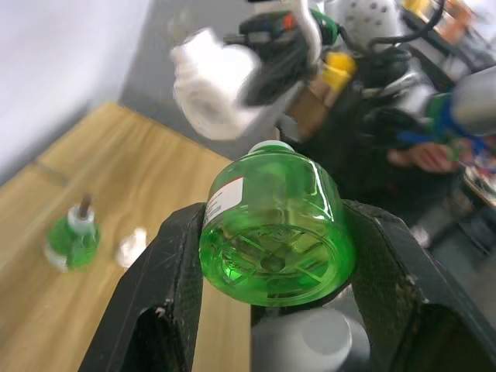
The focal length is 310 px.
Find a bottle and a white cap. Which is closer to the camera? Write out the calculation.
Bottle: pixel (276, 248), depth ~ 8.1 cm
White cap: pixel (133, 246), depth ~ 32.3 cm
Comparison: 8.1 < 32.3
Answer: bottle
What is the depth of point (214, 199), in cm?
8.9
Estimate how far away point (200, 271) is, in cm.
8.5
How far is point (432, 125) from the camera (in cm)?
32.8
